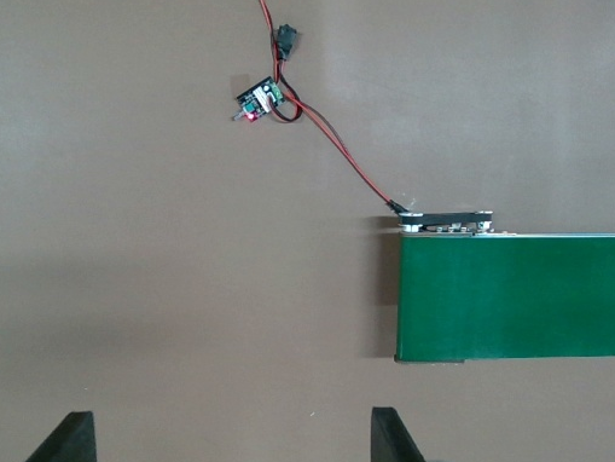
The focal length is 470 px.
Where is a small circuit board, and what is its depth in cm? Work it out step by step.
Location: (264, 97)
Edges: (234, 116), (278, 88)
Size in pixels = √((278 - 234)² + (116 - 88)²) = 52 px
Real size ≈ 6.3 cm
Distance = focal length × real size / size in pixels = 470 × 6.3 / 52 = 56.9 cm
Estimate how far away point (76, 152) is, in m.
0.57
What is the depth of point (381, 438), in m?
0.14
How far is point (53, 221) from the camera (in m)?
0.59
